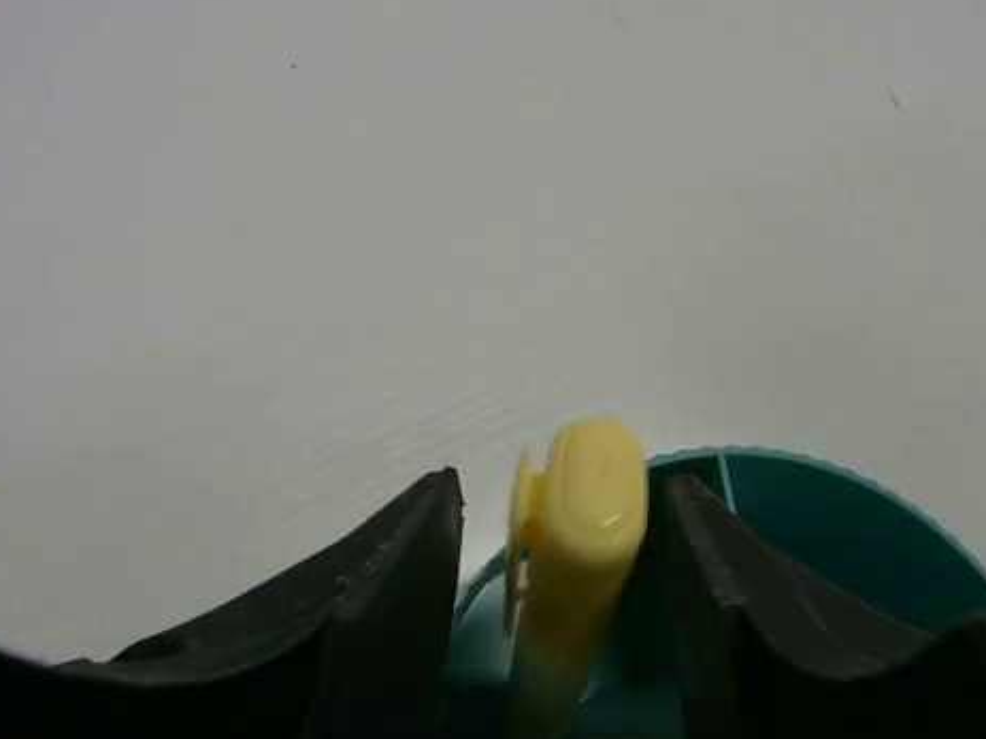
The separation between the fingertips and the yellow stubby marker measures 1.0in.
